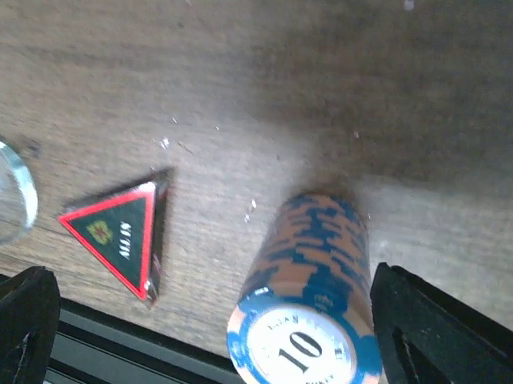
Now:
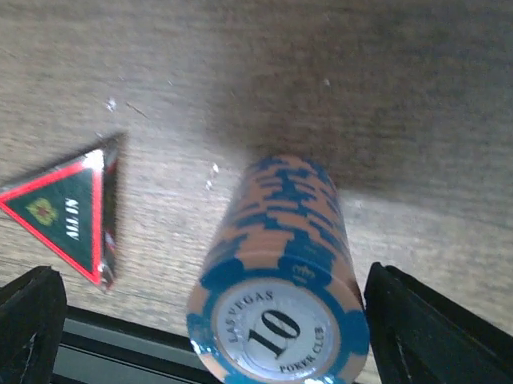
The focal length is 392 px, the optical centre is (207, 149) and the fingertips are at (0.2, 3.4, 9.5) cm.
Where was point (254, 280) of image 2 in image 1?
[283, 306]
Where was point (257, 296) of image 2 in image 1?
[285, 319]
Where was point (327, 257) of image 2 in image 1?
[345, 289]
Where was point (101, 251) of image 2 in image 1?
[148, 270]
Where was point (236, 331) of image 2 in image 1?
[268, 349]
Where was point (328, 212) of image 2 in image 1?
[351, 249]
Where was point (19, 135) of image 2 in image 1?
[84, 164]
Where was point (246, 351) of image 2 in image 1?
[276, 367]
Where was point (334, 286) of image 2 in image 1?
[350, 314]
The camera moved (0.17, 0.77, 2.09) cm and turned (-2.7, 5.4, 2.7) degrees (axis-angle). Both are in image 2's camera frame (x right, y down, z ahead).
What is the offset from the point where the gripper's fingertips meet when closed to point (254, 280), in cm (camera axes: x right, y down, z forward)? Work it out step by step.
Same point in image 1: (283, 306)
Lens distortion: small
Without the rotation = (283, 306) rotated by (2.7, -5.4, -2.7) degrees = (251, 280)
Parallax in x = 251 − 254 = -3 px, too small to triangulate
Depth by eye ≈ 8.2 cm
Right of the camera = (x − centre x) × depth / focal length = (254 − 207) × 8.2 / 392 = 1.0 cm
Down from the camera = (y − centre y) × depth / focal length = (280 − 149) × 8.2 / 392 = 2.7 cm
Offset = (right, down, depth) − fingertips = (1.0, 2.7, 8.2) − (0.2, 3.4, 9.5) = (0.8, -0.7, -1.3) cm
Between the fingers? maybe
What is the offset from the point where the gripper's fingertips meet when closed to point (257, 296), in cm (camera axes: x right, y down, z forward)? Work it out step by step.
Same point in image 1: (285, 319)
Lens distortion: small
Without the rotation = (285, 319) rotated by (2.7, -5.4, -2.7) degrees = (253, 292)
Parallax in x = 253 − 257 = -4 px, too small to triangulate
Depth by eye ≈ 8.3 cm
Right of the camera = (x − centre x) × depth / focal length = (257 − 207) × 8.3 / 392 = 1.1 cm
Down from the camera = (y − centre y) × depth / focal length = (296 − 149) × 8.3 / 392 = 3.1 cm
Offset = (right, down, depth) − fingertips = (1.1, 3.1, 8.3) − (0.2, 3.4, 9.5) = (0.9, -0.3, -1.2) cm
Between the fingers? yes
